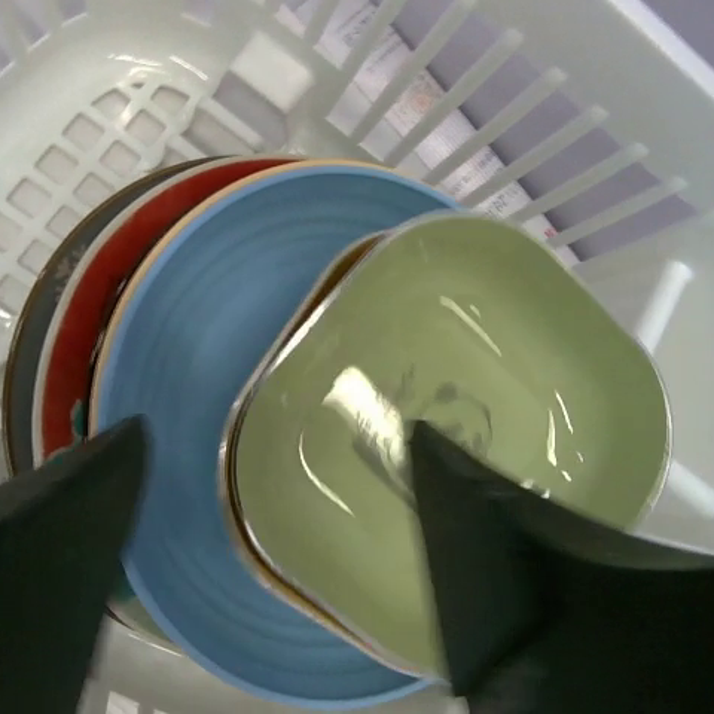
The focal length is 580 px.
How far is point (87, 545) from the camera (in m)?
0.111
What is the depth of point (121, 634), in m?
0.274
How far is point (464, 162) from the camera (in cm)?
28.9
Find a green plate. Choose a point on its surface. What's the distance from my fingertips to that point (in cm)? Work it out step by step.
Where the fingertips would meet: pixel (276, 431), depth ~ 14.9 cm
Green plate: pixel (460, 327), depth ~ 19.9 cm
Ahead = object depth - fingertip depth = 19.9 - 14.9 = 5.0 cm
Right of the fingertips ~ 6.1 cm
Down from the fingertips ~ -3.0 cm
Total distance = sqrt(ahead**2 + right**2 + down**2) = sqrt(5.0**2 + 6.1**2 + (-3.0)**2) = 8.4 cm
